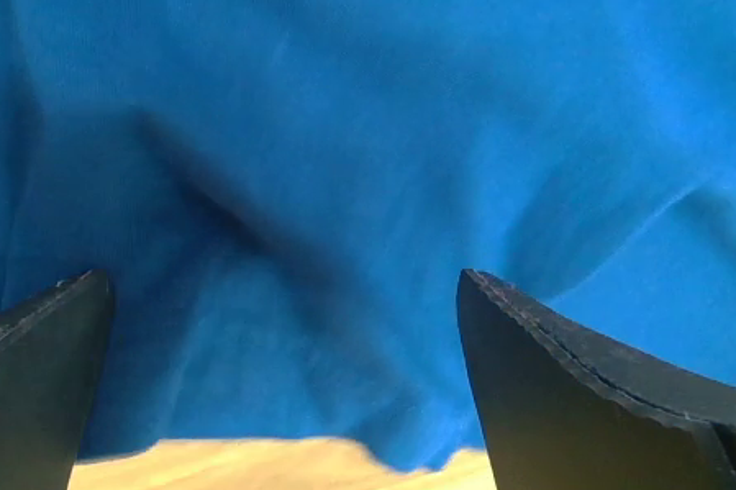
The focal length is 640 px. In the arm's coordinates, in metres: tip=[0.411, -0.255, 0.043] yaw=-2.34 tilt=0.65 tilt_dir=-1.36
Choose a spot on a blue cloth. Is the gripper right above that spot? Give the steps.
Blue cloth: at (282, 68)
Spot straight below the gripper: (254, 248)
Gap right in the image ≈ 0.009 m
Gap up in the image ≈ 0.046 m
Image right, in the arm's axes = (cos(yaw), sin(yaw)) = (cos(-2.34), sin(-2.34)) = (-0.696, -0.718)
Image up, in the arm's axes = (-sin(yaw), cos(yaw)) = (0.718, -0.696)
Move = gap right * image right + gap up * image up = 0.009 * (-0.696, -0.718) + 0.046 * (0.718, -0.696) = (0.027, -0.038) m
Target = tip + move = (0.411, -0.255) + (0.027, -0.038) = (0.438, -0.293) m
Length of the move = sqrt(0.027^2 + (-0.038)^2) = 0.047 m
Lined up (within 0.02 m)? 0.047 >= 0.02, so no
